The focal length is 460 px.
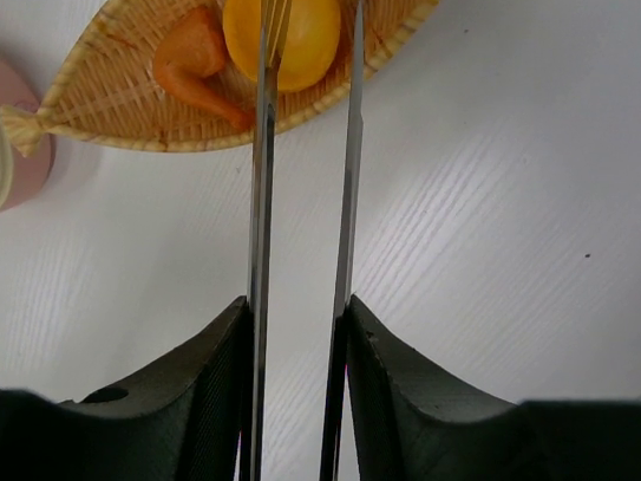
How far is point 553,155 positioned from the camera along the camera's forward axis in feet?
0.846

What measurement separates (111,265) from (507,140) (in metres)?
0.290

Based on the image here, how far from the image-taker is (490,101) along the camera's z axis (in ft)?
0.835

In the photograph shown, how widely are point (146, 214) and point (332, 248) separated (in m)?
0.136

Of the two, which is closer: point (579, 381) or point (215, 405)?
point (215, 405)

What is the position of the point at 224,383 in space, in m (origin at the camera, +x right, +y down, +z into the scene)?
(-0.019, 0.028, 0.091)

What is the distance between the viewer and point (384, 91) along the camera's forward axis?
0.264 meters

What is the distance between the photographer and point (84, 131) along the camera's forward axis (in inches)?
10.42

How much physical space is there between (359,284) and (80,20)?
247 mm

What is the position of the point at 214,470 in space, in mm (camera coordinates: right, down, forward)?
(-19, 41, 80)

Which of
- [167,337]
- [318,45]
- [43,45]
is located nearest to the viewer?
[318,45]

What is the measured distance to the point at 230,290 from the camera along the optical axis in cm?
33.5

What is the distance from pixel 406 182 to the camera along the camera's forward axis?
28.0 cm

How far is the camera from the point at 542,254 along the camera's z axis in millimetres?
278

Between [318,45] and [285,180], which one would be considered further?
[285,180]

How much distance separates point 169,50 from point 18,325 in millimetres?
296

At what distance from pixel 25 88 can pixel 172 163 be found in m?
0.111

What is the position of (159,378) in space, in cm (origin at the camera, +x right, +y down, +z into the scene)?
(-2.9, 2.5, 8.1)

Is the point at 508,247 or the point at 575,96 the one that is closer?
the point at 575,96

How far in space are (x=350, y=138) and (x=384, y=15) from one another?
6.8cm

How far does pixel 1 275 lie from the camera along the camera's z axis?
381mm

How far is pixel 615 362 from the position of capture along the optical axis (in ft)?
0.960

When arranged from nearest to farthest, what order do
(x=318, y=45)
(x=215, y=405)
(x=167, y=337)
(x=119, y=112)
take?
1. (x=215, y=405)
2. (x=318, y=45)
3. (x=119, y=112)
4. (x=167, y=337)
